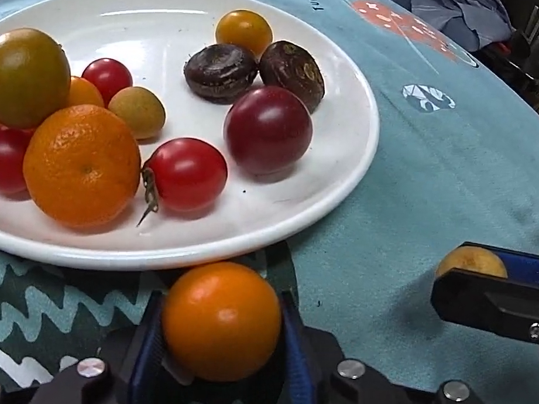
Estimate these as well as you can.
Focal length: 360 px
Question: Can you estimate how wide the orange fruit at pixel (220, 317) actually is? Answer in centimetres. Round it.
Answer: 4 cm

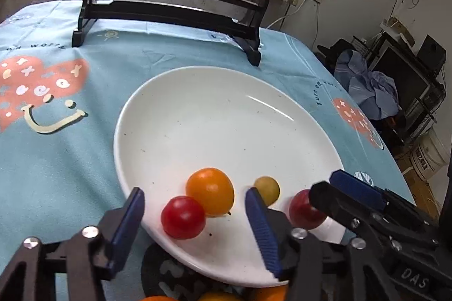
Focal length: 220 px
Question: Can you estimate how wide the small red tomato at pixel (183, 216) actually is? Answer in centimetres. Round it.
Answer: 3 cm

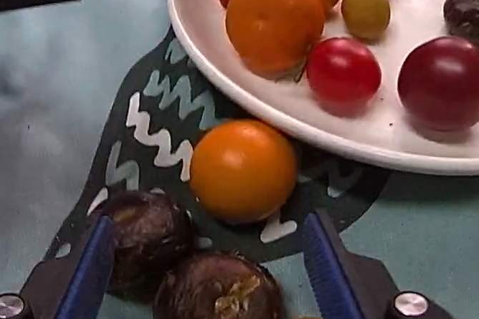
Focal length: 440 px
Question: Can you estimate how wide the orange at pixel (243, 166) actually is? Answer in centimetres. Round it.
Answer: 4 cm

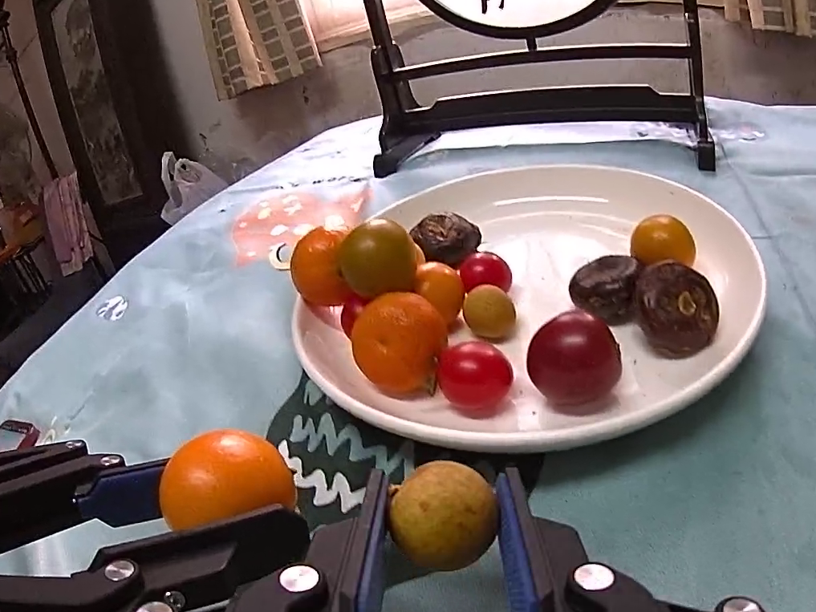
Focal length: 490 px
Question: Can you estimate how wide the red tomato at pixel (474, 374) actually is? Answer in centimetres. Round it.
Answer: 3 cm

